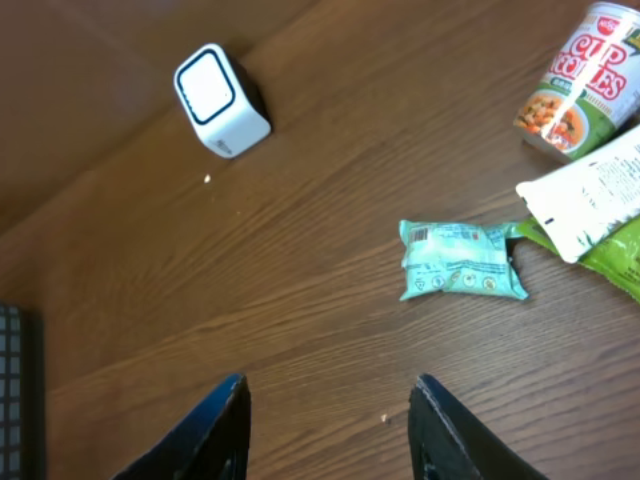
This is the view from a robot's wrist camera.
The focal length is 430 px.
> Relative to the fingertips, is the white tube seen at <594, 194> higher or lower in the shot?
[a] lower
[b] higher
b
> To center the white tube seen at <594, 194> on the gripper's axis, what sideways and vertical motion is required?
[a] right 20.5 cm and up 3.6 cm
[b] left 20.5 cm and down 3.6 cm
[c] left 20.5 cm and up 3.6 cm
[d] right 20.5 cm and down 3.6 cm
d
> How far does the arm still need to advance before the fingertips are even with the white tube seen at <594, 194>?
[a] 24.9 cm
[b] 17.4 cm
a
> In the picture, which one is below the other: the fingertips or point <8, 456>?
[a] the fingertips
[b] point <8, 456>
b
